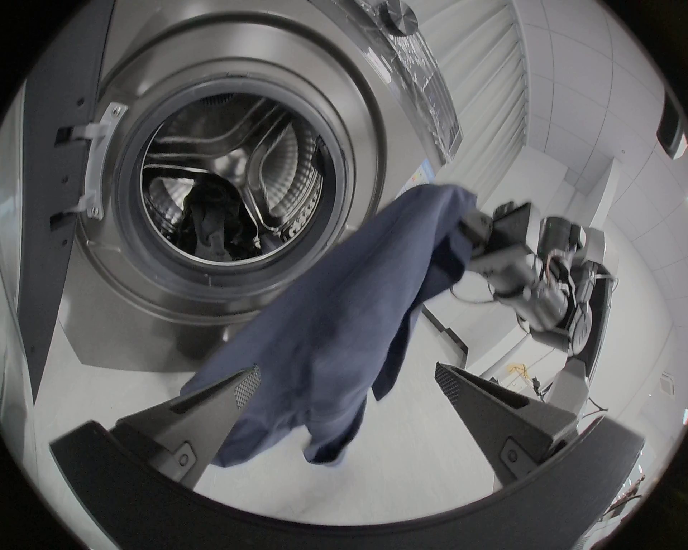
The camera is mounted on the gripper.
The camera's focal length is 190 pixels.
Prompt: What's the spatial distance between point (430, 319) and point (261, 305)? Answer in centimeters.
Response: 231.0 centimeters or so.

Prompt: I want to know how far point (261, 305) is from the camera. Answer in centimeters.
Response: Approximately 35.1 centimeters.

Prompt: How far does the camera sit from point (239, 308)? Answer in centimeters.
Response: Its depth is about 32.4 centimeters.

